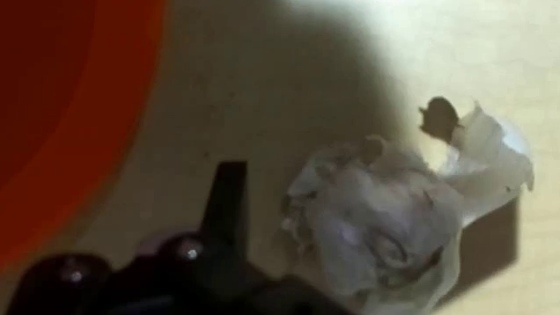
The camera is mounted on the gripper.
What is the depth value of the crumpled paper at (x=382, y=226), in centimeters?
16.0 centimeters
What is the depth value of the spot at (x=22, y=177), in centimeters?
16.2 centimeters
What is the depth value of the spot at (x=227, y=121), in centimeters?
17.2 centimeters
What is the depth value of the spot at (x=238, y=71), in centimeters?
16.9 centimeters
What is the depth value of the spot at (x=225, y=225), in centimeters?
12.8 centimeters
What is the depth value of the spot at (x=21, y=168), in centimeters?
16.1 centimeters
